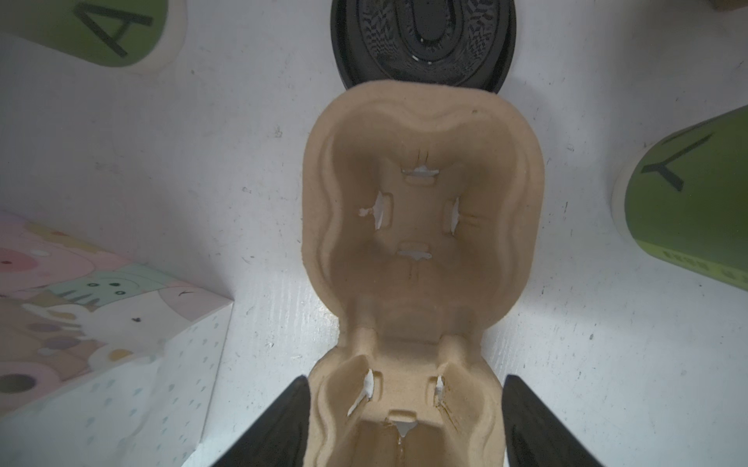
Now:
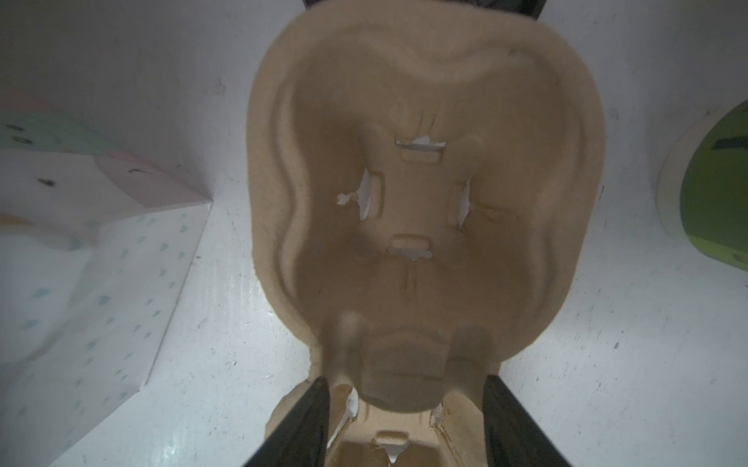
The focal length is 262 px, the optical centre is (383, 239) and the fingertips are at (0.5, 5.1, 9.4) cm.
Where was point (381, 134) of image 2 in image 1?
[391, 165]
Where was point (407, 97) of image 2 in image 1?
[407, 141]
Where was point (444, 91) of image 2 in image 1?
[432, 136]
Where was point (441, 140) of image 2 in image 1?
[435, 168]
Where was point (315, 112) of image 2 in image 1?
[346, 152]
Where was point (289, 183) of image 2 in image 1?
[328, 199]
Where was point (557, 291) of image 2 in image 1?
[520, 273]
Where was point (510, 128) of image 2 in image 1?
[480, 159]
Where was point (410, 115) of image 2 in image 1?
[411, 152]
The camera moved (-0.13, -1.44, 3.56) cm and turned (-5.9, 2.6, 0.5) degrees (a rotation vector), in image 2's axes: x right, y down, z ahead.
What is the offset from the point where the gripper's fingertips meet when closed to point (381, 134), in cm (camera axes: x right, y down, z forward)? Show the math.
Match in image 1: (391, 165)
Lens distortion: small
Corrected for the turn = (391, 165) rotated by (5.9, -2.6, -0.5) degrees = (378, 135)
Parallax in x = 378 - 381 = -3 px, too small to triangulate
Depth by eye ~ 10.0 cm
Right of the camera ~ -0.1 cm
Down from the camera ~ -3.8 cm
From the fingertips = (right, down, depth) - fingertips = (-0.1, -3.8, 10.0) - (0.5, 5.1, 9.4) = (-0.6, -8.9, 0.6) cm
Is that point where the fingertips would close? no
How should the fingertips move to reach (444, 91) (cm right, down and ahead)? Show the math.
Match in image 1: (432, 136)
Lens distortion: small
Corrected for the turn = (432, 136) rotated by (5.9, -2.6, -0.5) degrees = (421, 104)
Parallax in x = 421 - 444 = -23 px
Pixels from centre = 421 - 383 = 38 px
Depth = (focal length * move right - pixels from centre * move ahead) / parallax = (262 * (-0.13) - 38 * 3.56) / (-23) = (-34.06 - 135.28) / (-23) = -169.34 / (-23) = 7.4 cm
Right of the camera ~ 1.7 cm
Down from the camera ~ -3.9 cm
From the fingertips = (right, down, depth) - fingertips = (1.7, -3.9, 7.4) - (0.5, 5.1, 9.4) = (1.2, -9.0, -2.0) cm
Is that point where the fingertips would close? no
